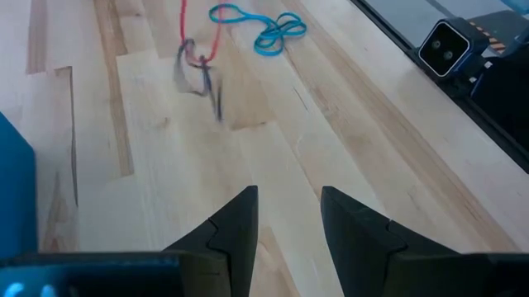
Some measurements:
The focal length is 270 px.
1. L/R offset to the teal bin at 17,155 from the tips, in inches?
left by 7.7
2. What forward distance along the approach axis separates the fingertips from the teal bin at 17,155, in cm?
8.6
